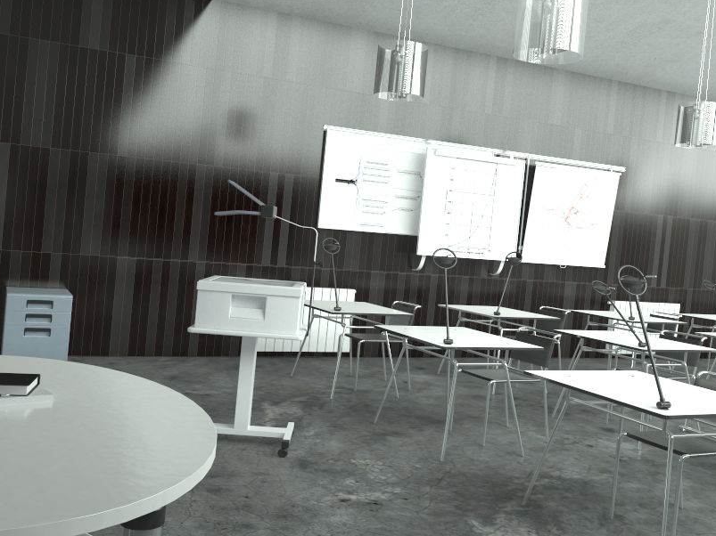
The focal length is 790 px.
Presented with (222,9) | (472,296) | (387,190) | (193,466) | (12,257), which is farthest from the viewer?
(472,296)

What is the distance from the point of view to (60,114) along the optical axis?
21.8ft

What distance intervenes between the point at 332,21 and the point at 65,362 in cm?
571

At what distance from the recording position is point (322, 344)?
7699 millimetres

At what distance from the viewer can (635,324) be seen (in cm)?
936

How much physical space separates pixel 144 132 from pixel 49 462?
225 inches

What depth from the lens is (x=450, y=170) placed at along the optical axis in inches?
314

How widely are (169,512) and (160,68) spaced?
182 inches

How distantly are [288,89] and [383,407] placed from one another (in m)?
3.30

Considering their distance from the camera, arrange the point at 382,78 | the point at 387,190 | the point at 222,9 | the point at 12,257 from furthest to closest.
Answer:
the point at 387,190 → the point at 222,9 → the point at 12,257 → the point at 382,78

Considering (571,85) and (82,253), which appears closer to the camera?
(82,253)

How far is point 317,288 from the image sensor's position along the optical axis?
7625 millimetres

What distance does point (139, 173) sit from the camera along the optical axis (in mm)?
6932

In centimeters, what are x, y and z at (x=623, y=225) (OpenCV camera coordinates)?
(313, -50, 926)

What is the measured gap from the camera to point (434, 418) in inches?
217

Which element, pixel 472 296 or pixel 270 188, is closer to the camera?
pixel 270 188

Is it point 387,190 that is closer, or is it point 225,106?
point 225,106

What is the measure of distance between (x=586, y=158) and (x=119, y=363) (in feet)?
18.2

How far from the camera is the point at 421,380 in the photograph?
695 cm

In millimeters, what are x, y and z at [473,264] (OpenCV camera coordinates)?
(1241, -34, 8440)

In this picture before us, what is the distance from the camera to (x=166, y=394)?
225 centimetres

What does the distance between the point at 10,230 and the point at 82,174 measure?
74 cm

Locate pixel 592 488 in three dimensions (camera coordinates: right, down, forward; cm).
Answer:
(124, 116, 418)
